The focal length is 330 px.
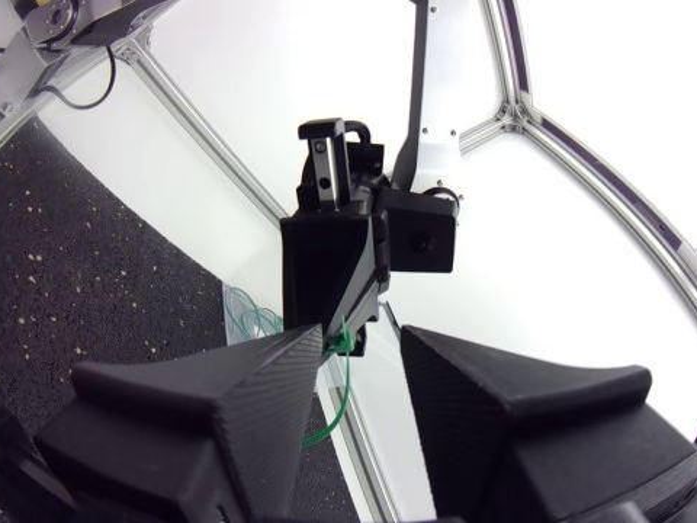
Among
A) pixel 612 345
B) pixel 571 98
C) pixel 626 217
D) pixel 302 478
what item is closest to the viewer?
pixel 302 478

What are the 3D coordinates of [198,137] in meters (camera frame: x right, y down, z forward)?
(-0.331, -0.266, 0.632)

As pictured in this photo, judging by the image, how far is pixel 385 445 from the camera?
0.587 m

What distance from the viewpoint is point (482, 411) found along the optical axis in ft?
0.146

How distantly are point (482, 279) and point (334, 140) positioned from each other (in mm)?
605

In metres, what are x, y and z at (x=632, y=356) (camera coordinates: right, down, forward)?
(0.542, 0.195, 0.443)

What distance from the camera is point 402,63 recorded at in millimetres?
673

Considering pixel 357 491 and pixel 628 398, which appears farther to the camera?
pixel 357 491

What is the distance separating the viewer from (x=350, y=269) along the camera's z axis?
15.6 cm

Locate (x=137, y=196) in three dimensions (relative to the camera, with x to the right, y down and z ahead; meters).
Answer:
(-0.288, -0.083, 0.377)

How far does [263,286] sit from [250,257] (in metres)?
0.065

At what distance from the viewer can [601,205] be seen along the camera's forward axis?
0.616m

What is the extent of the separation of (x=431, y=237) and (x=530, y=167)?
74.8 centimetres

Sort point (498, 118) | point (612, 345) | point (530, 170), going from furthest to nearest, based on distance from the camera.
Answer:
point (498, 118) > point (530, 170) > point (612, 345)

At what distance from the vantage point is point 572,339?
20.69 inches

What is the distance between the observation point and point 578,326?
0.531m

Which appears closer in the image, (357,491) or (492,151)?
(357,491)

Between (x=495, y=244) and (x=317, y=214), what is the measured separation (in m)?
0.641

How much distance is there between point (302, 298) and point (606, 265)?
2.290ft

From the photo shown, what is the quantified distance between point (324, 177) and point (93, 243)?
0.862ft

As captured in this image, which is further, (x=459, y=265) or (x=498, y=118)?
(x=498, y=118)

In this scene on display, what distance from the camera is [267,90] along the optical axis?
0.644 metres

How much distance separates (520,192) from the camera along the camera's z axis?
0.743m
